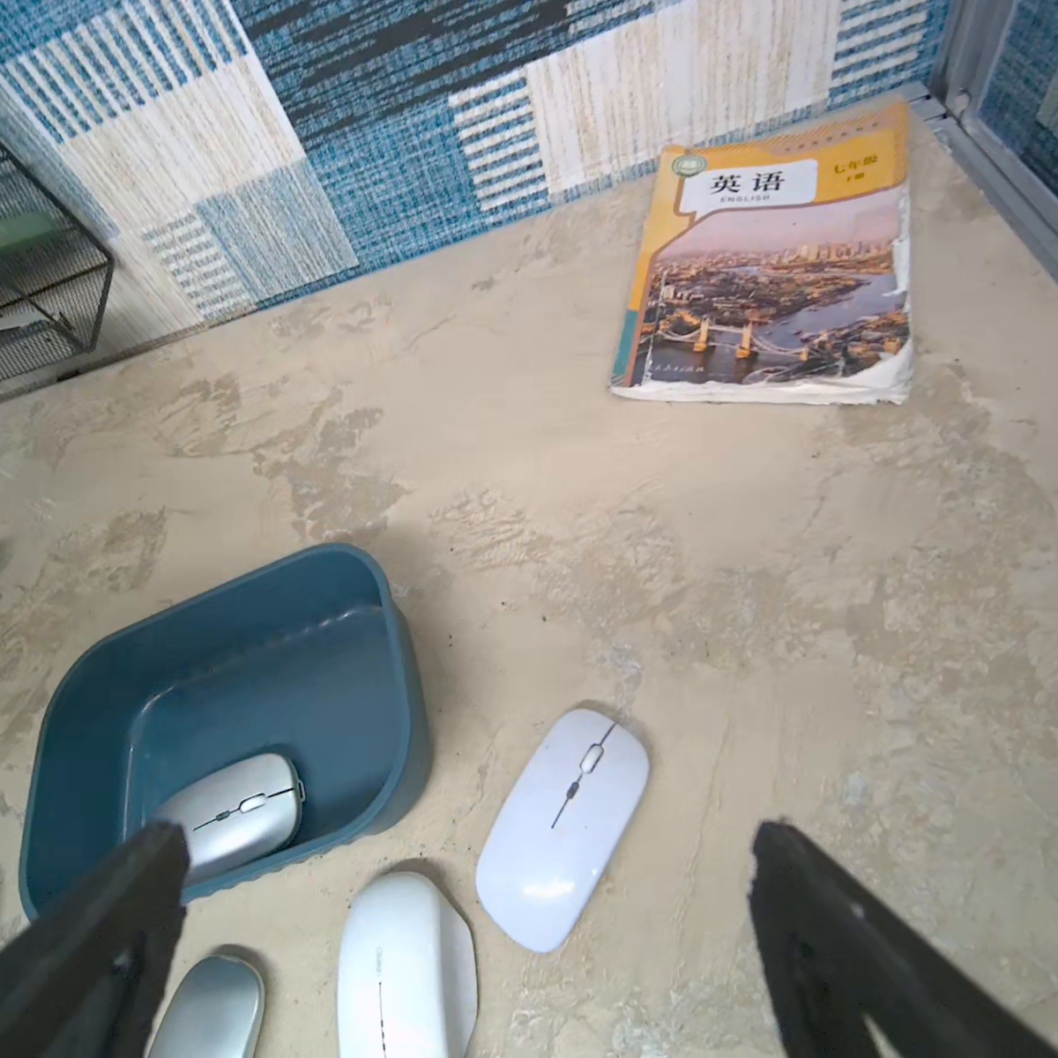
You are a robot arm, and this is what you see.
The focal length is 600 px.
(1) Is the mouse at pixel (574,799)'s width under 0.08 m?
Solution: Yes
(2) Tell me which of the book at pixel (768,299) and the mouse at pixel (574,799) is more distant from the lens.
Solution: The book
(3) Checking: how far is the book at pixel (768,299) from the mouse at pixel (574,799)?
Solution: 0.348 m
